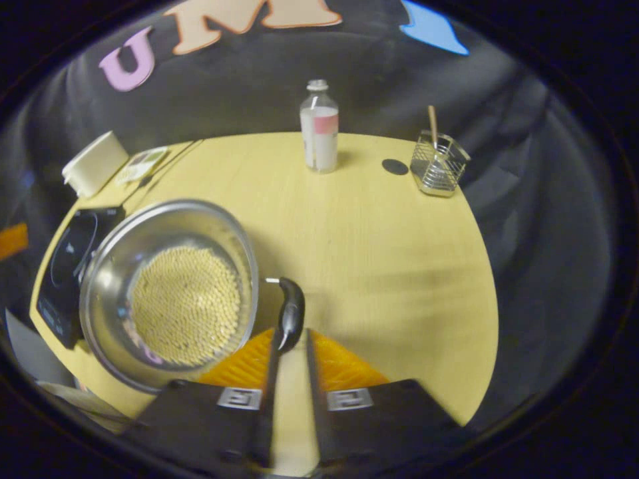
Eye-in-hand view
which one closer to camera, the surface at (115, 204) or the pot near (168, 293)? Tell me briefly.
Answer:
The pot near (168, 293).
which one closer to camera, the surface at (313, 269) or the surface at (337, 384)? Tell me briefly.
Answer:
The surface at (337, 384).
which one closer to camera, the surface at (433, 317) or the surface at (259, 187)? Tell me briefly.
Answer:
The surface at (433, 317).
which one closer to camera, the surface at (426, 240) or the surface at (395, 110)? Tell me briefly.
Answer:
The surface at (426, 240).
